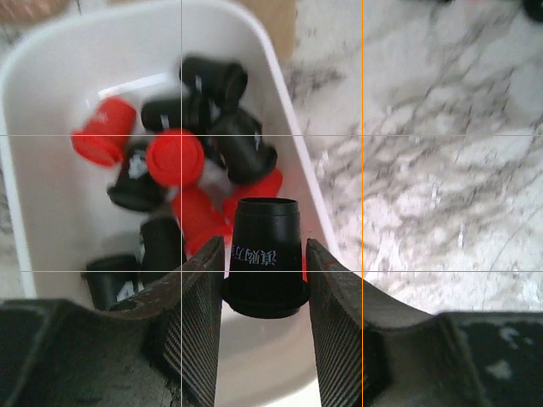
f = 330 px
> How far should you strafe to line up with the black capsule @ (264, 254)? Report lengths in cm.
right 0.4cm
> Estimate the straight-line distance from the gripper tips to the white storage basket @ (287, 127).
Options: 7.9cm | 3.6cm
7.9cm
